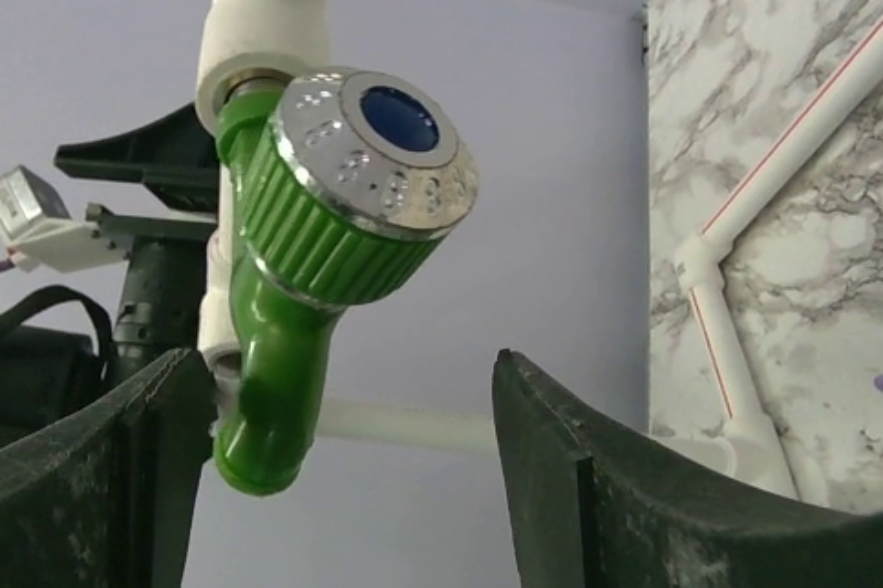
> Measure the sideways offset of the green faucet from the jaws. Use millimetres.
2 mm right
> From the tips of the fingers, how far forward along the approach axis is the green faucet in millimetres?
6 mm
